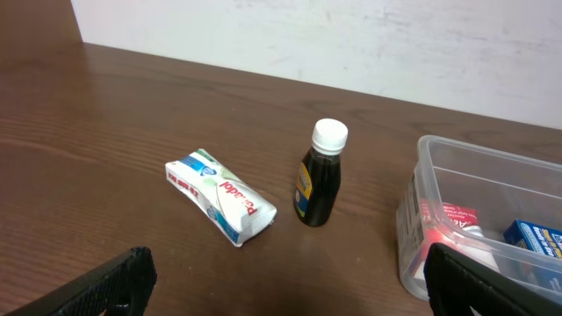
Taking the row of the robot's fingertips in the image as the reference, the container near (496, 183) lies above it.
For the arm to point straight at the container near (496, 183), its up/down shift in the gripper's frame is 77 mm down.
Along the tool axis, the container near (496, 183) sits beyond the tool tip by 177 mm.
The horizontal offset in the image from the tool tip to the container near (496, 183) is 218 mm right.
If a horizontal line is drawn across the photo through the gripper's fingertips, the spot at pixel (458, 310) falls below it.
